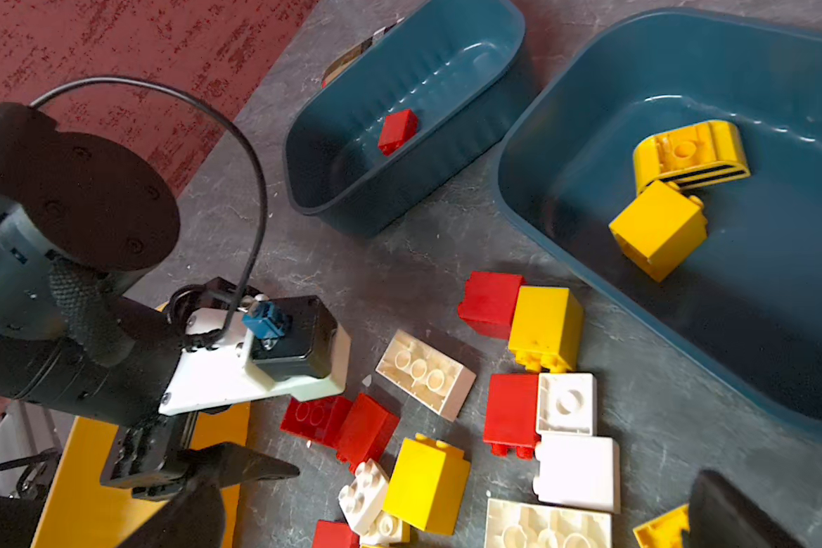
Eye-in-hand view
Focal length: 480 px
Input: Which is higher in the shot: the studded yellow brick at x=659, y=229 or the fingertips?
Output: the studded yellow brick at x=659, y=229
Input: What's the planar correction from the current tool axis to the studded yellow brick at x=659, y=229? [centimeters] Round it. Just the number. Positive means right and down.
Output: (12, 3)
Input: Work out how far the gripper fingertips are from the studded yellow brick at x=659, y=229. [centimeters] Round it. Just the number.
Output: 21
